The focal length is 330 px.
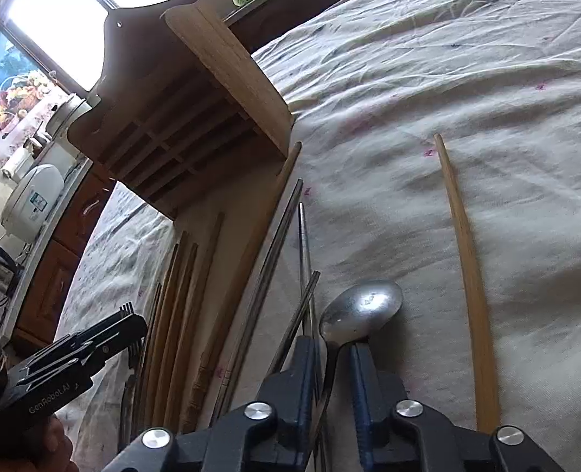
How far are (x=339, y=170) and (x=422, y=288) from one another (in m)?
0.098

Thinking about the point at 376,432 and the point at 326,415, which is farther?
the point at 326,415

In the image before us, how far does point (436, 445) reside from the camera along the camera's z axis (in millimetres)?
58

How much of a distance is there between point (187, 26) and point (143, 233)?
0.758 ft

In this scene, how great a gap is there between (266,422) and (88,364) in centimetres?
16.0

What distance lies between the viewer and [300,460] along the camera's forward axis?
2.52 inches

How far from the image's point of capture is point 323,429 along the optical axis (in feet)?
0.368

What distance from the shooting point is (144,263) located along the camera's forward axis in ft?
0.972

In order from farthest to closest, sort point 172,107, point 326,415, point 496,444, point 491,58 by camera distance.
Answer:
point 172,107, point 491,58, point 326,415, point 496,444

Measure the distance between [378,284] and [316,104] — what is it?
0.186 metres

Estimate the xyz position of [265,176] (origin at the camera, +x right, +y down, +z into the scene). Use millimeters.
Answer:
(-19, -44, 246)

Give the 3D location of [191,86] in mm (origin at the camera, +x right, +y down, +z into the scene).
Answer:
(-68, -100, 202)

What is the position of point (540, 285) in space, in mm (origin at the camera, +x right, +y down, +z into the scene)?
(86, 16, 91)

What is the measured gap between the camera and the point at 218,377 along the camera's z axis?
0.163 metres

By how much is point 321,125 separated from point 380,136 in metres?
0.062

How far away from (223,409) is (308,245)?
9.6 cm

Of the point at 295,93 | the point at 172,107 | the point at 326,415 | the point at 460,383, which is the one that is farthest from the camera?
the point at 295,93

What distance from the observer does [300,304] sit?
14.9cm

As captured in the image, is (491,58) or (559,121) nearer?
(559,121)

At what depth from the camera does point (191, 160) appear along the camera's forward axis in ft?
0.839

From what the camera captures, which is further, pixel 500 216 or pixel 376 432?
pixel 500 216

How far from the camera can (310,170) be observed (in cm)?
21.5

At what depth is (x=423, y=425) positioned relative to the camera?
66 millimetres
